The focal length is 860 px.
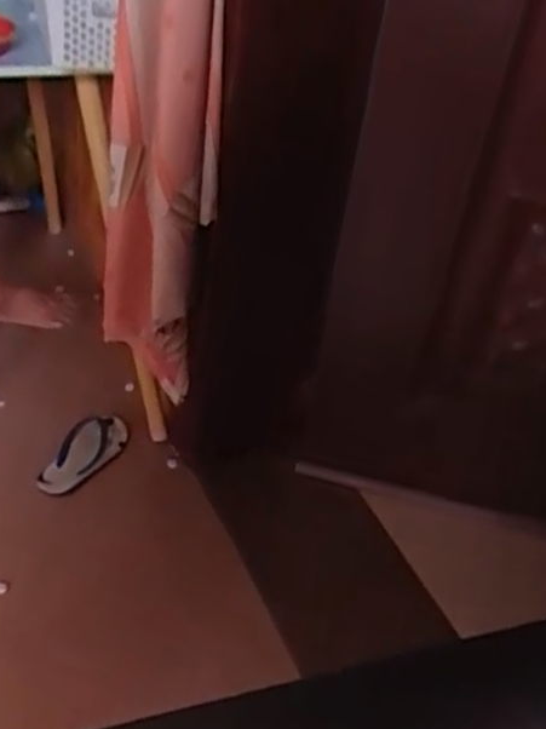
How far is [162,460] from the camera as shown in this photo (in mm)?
1671

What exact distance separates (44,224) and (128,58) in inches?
44.61

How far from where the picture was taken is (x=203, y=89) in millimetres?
1185

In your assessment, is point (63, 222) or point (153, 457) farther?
point (63, 222)

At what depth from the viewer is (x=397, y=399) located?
1.876m

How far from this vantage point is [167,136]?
4.035 feet

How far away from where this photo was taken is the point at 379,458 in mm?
1983

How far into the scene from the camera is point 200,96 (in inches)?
46.61

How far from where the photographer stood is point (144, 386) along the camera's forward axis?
1.727 metres

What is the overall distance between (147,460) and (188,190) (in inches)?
24.67

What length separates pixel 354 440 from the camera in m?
2.036

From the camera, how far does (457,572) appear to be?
1.734m

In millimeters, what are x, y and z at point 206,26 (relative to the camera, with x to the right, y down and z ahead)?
(-87, -432, 1127)

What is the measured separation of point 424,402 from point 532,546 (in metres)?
0.356

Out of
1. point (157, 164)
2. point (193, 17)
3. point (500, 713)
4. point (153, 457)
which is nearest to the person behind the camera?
point (500, 713)

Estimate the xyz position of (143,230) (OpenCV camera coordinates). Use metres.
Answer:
(-0.198, -0.202, 1.310)

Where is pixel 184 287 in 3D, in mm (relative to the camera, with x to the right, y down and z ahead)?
(-140, -120, 1359)

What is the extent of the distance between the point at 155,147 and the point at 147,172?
0.045m

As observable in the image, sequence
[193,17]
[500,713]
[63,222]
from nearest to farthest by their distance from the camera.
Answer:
[500,713], [193,17], [63,222]

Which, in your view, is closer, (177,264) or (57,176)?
(177,264)

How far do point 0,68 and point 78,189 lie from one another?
89.4cm

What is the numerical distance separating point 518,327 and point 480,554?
0.480 metres

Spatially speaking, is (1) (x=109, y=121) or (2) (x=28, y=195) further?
(2) (x=28, y=195)
